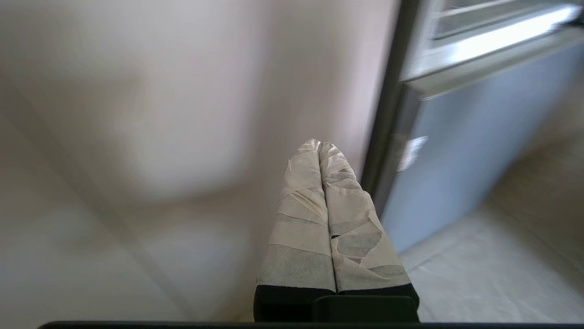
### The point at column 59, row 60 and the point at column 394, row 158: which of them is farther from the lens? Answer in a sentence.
Between the point at column 59, row 60 and the point at column 394, row 158, the object deeper in the scene is the point at column 394, row 158.

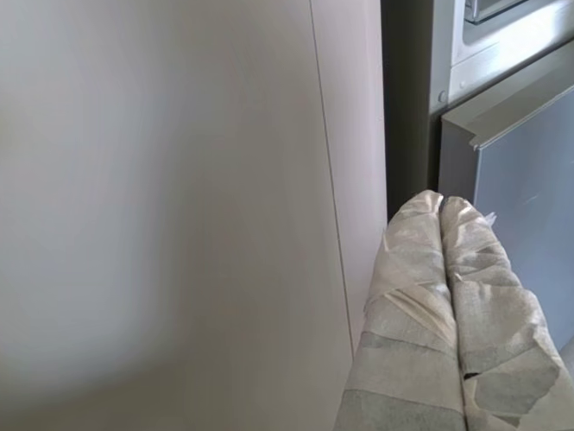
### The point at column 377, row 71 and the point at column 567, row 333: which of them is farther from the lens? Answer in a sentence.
Between the point at column 377, row 71 and the point at column 567, row 333, the object deeper in the scene is the point at column 567, row 333.

